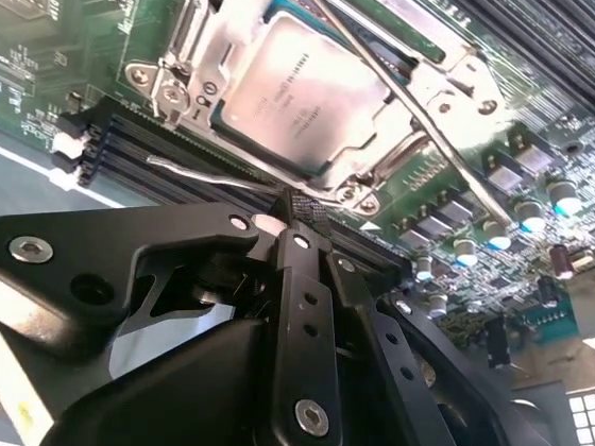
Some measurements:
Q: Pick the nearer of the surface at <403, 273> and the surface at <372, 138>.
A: The surface at <372, 138>.
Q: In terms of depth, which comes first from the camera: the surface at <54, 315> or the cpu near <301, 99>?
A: The surface at <54, 315>.
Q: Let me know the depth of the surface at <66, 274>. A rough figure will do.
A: 0.07 m.
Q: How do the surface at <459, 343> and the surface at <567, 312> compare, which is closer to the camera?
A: The surface at <567, 312>.
